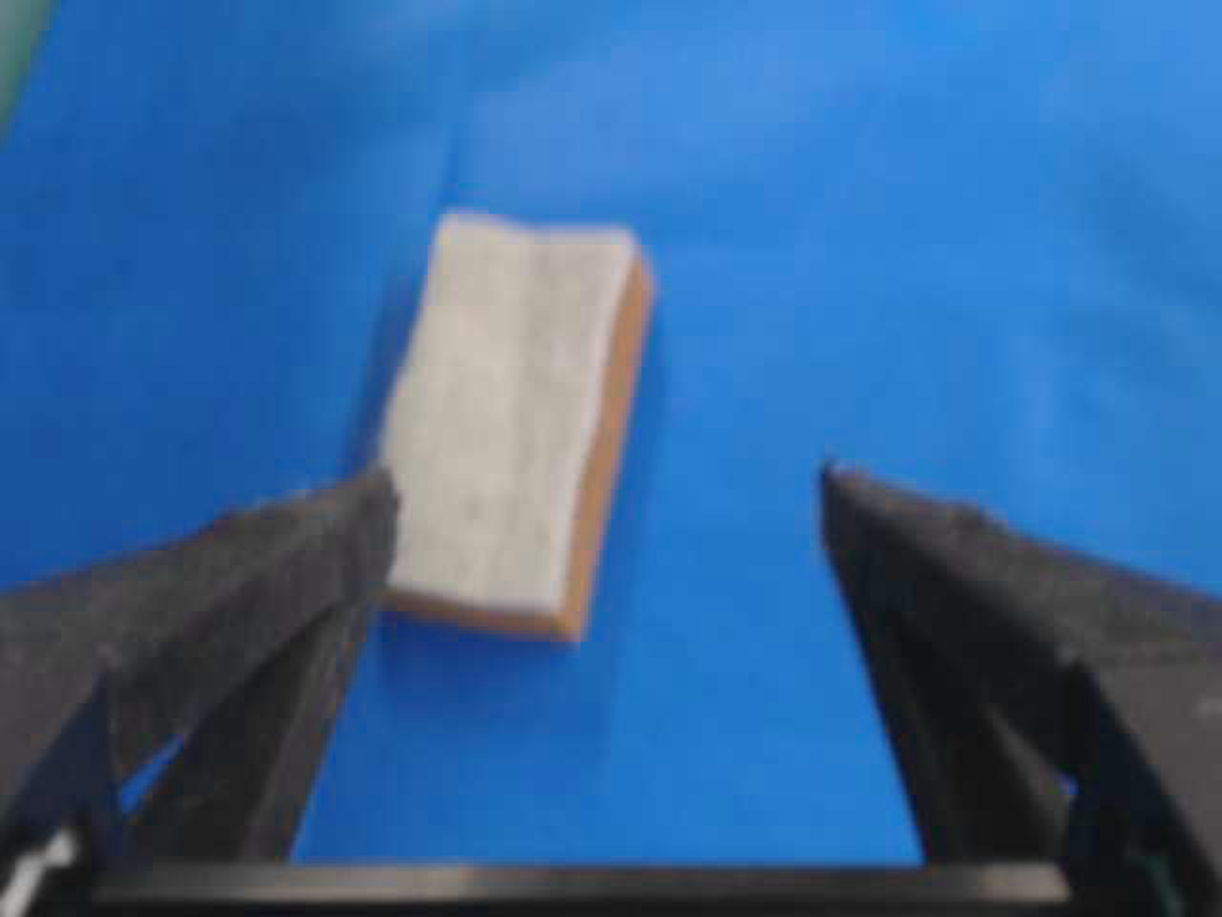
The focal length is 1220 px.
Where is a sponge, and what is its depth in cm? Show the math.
Location: (512, 440)
Edges: (464, 626), (545, 227)
Size in pixels = √((545 - 464)² + (626 - 227)²) = 407 px
Physical size ≈ 10.3 cm
Depth = focal length × physical size / size in pixels = 1220 × 10.3 / 407 = 30.9 cm
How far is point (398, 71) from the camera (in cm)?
38.7
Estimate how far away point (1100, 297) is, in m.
0.315
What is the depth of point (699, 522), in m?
0.311
